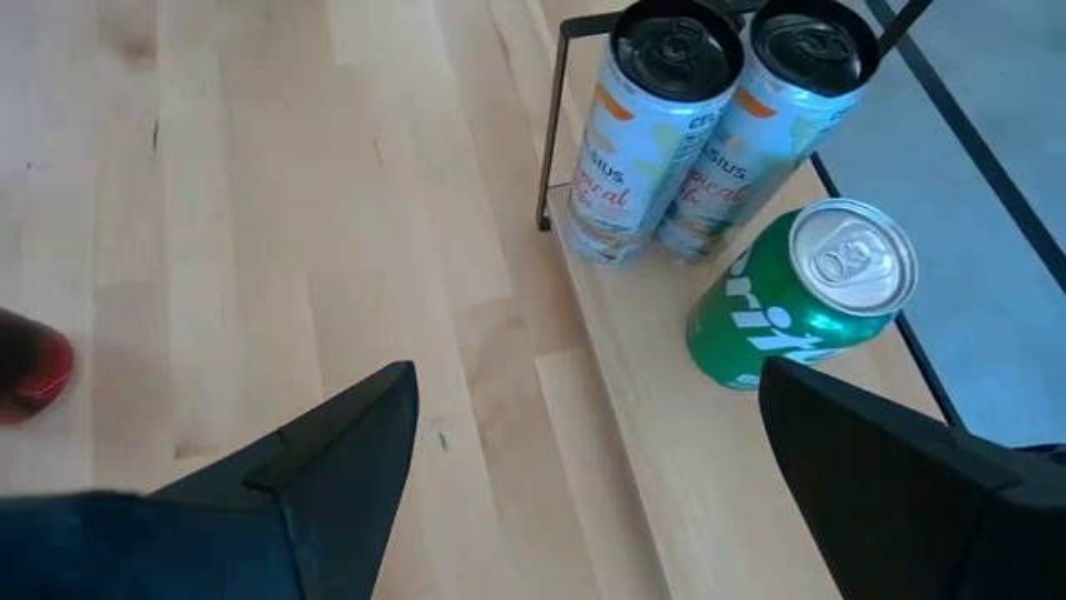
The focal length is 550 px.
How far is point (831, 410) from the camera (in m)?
0.083
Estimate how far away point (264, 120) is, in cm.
42.6
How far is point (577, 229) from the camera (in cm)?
32.6
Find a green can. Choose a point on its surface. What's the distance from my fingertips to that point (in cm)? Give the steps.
Where the fingertips would meet: at (586, 395), depth ≈ 10.9 cm
Green can: at (808, 294), depth ≈ 22.2 cm
Forward = object depth - fingertip depth = 22.2 - 10.9 = 11.3 cm
Right of the fingertips ≈ 10.2 cm
Down from the fingertips ≈ -2.2 cm
Straight-line distance = √(forward² + right² + down²) = √(11.3² + 10.2² + (-2.2)²) = 15.4 cm
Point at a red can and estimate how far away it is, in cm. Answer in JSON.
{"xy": [35, 347], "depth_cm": 31.2}
